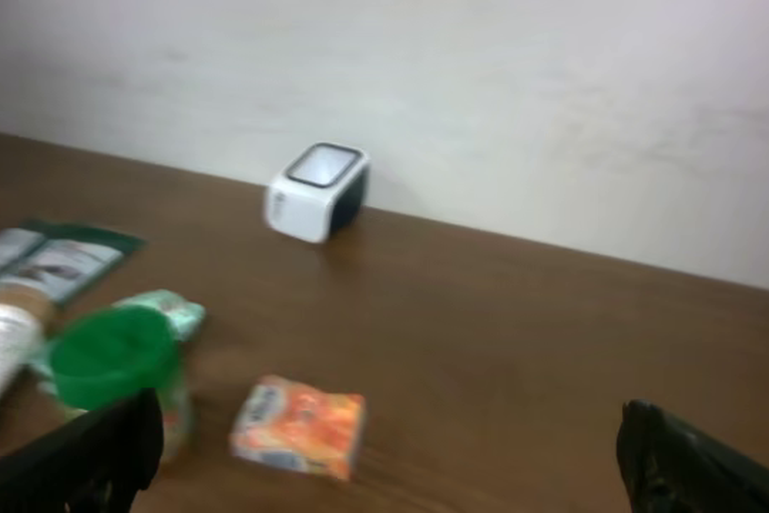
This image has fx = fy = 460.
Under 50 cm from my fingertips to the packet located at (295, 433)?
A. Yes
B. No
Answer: A
